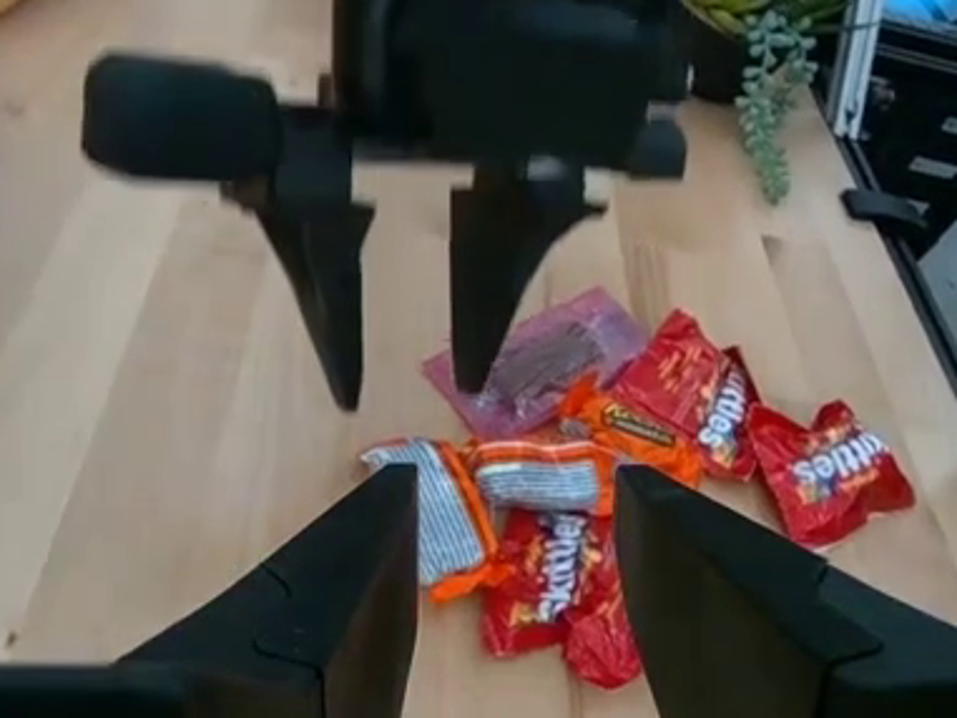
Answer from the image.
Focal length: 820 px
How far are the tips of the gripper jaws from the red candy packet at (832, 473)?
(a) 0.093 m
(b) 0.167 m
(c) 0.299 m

(c) 0.299 m

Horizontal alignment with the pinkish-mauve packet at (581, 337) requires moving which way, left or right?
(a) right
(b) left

(a) right

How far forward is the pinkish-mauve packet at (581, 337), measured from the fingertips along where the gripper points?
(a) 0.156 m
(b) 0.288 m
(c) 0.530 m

(b) 0.288 m

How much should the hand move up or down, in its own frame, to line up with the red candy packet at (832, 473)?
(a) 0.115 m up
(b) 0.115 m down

(b) 0.115 m down

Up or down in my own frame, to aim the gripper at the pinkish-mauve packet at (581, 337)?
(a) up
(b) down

(b) down

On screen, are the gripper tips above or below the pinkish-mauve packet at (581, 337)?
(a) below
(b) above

(a) below

